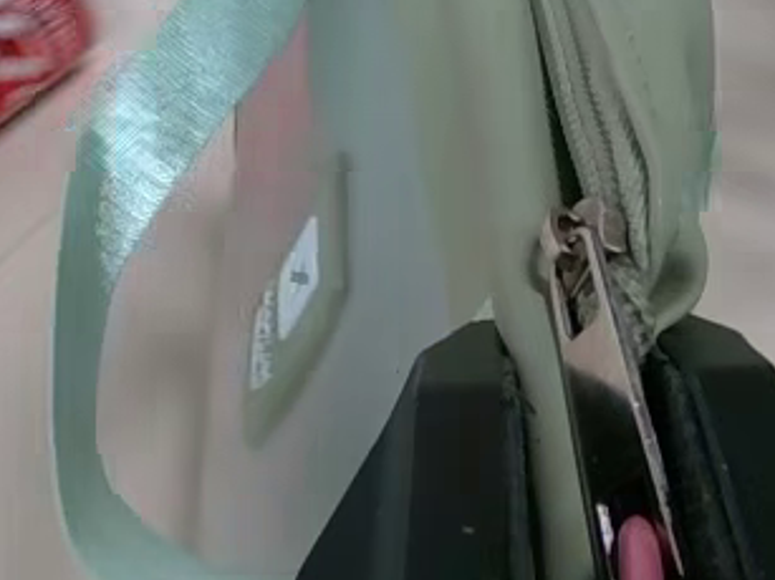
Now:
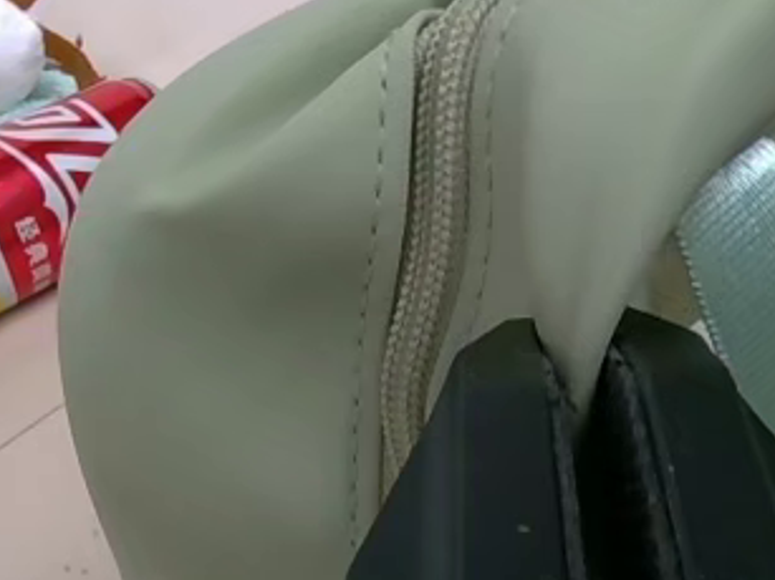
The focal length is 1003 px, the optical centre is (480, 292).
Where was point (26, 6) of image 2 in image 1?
out of view
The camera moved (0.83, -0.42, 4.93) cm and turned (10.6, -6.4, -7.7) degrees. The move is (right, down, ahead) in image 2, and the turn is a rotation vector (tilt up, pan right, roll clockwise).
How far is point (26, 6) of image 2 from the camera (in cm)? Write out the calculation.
Match in image 1: out of view, so can't triangulate
Depth by eye ≈ 42.1 cm
